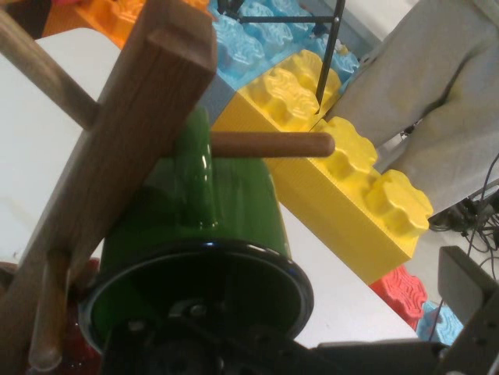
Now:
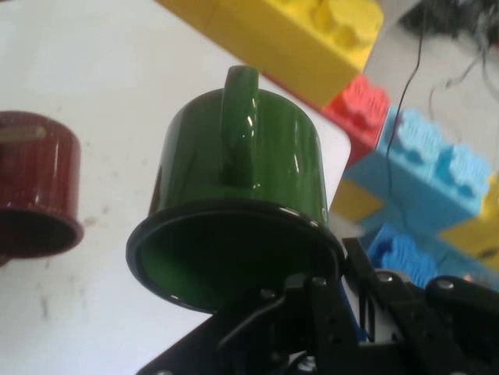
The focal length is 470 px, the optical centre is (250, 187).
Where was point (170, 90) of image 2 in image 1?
hidden
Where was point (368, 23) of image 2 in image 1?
[419, 213]
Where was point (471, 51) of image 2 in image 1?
[479, 251]
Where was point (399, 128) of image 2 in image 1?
[438, 326]
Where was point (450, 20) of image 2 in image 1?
[465, 218]
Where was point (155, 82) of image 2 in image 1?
hidden
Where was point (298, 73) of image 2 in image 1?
[341, 248]
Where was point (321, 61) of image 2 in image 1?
[368, 241]
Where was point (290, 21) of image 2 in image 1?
[343, 197]
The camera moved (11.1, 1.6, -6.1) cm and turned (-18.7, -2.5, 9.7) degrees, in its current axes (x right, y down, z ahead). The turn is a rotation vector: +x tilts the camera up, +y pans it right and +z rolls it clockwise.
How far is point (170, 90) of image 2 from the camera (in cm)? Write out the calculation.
In image 1: hidden, so can't triangulate
Depth: about 57.3 cm
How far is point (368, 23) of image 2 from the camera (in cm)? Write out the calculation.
In image 1: (419, 213)
Lens distortion: small
With the camera's turn undone = (419, 213) rotated by (18.7, 2.5, -9.7) degrees = (440, 23)
Parallax in x = 440 - 368 = 72 px
Pixels from centre = 440 - 250 = 190 px
Depth = (focal length * move right - pixels from centre * move ahead) / parallax = (470 * 11.1 - 190 * (-6.1)) / 72 = (5217 - (-1159)) / 72 = 6376 / 72 = 88.6 cm
